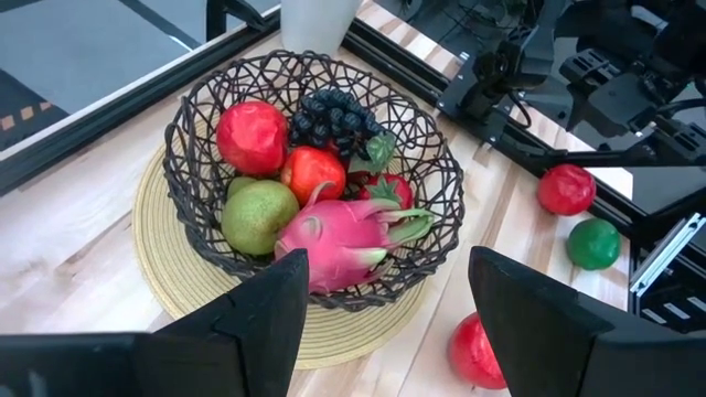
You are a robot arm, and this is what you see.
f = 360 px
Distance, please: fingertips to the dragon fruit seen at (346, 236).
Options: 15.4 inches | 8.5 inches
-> 8.5 inches
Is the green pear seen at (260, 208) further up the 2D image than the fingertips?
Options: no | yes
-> yes
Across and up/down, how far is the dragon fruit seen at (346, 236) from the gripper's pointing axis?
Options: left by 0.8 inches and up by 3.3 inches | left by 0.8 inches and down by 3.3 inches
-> left by 0.8 inches and down by 3.3 inches
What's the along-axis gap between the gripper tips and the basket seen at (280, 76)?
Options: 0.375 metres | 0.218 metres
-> 0.375 metres
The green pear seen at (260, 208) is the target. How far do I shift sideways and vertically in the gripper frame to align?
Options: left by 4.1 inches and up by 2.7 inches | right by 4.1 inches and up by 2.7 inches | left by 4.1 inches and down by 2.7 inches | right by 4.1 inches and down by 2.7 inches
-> left by 4.1 inches and down by 2.7 inches
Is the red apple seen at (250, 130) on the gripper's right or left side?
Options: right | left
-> left
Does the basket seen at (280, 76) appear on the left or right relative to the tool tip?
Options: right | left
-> left
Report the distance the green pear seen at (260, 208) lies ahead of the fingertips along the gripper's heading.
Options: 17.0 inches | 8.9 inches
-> 8.9 inches
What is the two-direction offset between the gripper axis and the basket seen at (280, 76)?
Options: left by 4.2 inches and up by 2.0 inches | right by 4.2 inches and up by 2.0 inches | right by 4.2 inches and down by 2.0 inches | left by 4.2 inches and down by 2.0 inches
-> left by 4.2 inches and up by 2.0 inches
